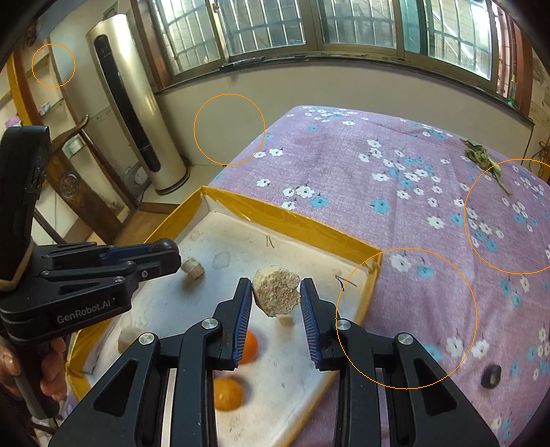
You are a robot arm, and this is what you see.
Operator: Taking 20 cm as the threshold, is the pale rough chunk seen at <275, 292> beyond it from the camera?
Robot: no
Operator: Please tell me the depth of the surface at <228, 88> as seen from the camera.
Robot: 116.7 cm
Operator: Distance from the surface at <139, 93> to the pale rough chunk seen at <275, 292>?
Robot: 175.2 cm
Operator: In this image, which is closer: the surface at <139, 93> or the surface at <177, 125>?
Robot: the surface at <139, 93>
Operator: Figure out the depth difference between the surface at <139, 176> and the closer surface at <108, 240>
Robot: 100.7 cm
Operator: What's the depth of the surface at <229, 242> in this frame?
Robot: 24.9 cm
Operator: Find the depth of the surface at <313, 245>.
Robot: 22.2 cm
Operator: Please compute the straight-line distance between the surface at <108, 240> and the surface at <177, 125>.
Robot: 134.2 cm
